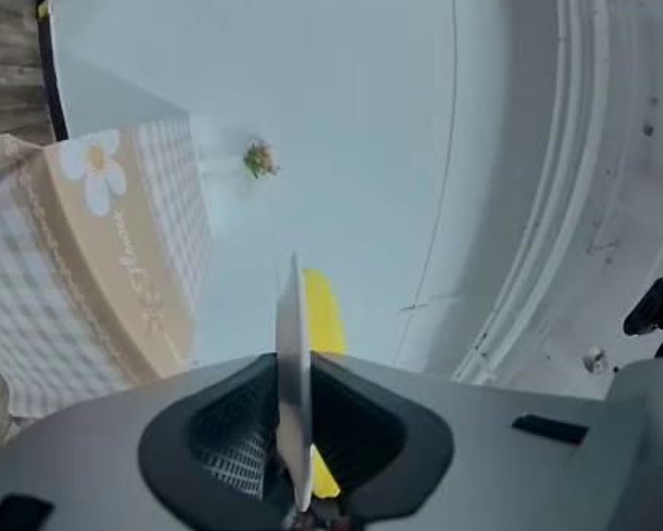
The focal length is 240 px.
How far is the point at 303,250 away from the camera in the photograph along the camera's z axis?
1.17m

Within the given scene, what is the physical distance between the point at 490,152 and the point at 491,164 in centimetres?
7.2

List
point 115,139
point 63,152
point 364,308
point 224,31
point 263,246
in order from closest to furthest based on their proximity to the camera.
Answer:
point 63,152 → point 115,139 → point 224,31 → point 263,246 → point 364,308

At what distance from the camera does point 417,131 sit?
997 millimetres

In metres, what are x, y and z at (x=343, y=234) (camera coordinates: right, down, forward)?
(0.060, -0.151, 1.173)

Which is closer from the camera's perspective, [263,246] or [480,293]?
[263,246]

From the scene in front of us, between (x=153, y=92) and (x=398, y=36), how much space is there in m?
1.06

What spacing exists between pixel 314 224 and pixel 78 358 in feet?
3.23

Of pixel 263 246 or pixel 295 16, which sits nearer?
pixel 295 16

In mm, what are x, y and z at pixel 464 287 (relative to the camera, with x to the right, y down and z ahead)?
(851, 150, 1520)

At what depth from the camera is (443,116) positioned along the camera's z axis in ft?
3.23

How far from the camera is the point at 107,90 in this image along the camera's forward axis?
579 millimetres

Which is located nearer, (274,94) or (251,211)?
(274,94)

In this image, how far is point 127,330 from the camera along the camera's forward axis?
31.7 centimetres

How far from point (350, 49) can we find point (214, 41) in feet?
1.79

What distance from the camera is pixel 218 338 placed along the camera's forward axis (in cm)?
129.9

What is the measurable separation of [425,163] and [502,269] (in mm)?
994

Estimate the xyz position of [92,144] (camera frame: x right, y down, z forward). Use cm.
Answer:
(-38.2, -19.2, 24.3)

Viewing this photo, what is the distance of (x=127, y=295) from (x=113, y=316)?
0.06 m

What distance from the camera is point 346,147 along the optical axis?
3.189 ft

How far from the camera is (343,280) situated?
1.30 m

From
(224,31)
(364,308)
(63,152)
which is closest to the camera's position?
(63,152)

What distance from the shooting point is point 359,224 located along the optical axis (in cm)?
116.6
